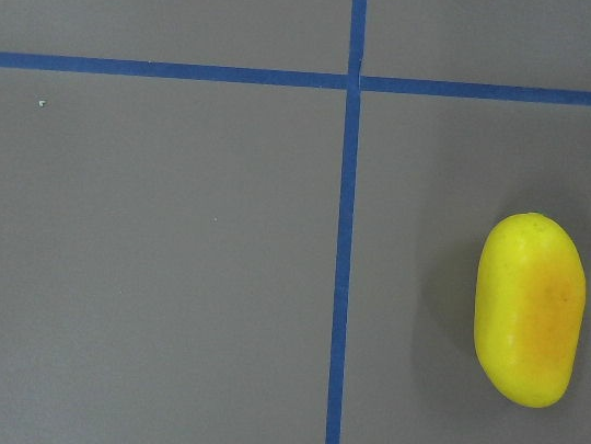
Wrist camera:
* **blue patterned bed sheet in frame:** false
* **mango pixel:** [530, 309]
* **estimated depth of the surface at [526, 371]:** 0.300 metres
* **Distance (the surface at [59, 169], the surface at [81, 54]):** 0.078 metres
